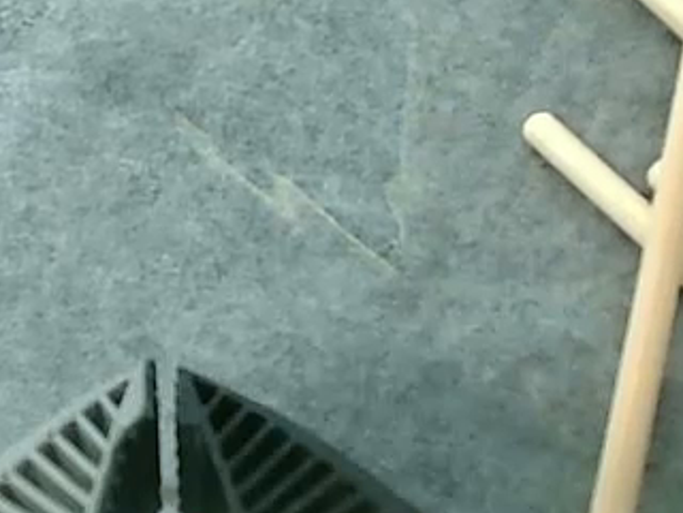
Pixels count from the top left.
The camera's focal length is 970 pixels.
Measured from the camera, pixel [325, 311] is 14.6 cm away.
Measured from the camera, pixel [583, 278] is 14.7 cm away.
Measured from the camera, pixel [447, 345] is 14.5 cm away.
